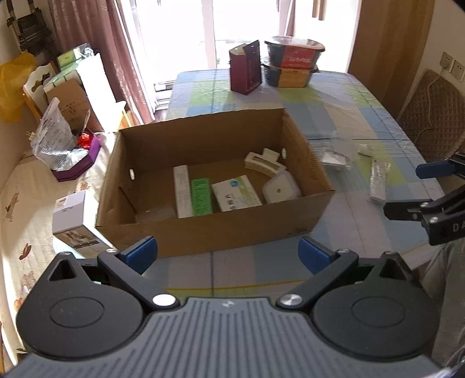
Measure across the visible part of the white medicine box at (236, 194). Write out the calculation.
Real size ≈ 7.0 cm
Opposite edges: (217, 200), (253, 189)
Apparent size = √((253 - 217)² + (200 - 189)²) = 38 px
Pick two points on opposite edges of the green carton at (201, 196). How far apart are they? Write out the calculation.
Real size ≈ 3.4 cm
Opposite edges: (191, 198), (211, 195)
Apparent size = √((211 - 191)² + (198 - 195)²) = 20 px
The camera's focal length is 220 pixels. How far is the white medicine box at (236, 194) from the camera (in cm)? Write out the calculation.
Depth = focal length · real size / apparent size = 220 · 7.0 / 38 = 40.5 cm
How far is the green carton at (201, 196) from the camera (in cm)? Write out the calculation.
Depth = focal length · real size / apparent size = 220 · 3.4 / 20 = 37.4 cm
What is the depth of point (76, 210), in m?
0.510
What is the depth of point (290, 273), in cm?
32.7
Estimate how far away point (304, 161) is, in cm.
34.6
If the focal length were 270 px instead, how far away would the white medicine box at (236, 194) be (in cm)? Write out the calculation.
Depth = focal length · real size / apparent size = 270 · 7.0 / 38 = 49.7 cm
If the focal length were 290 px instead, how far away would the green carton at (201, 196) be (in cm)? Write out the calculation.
Depth = focal length · real size / apparent size = 290 · 3.4 / 20 = 49.3 cm
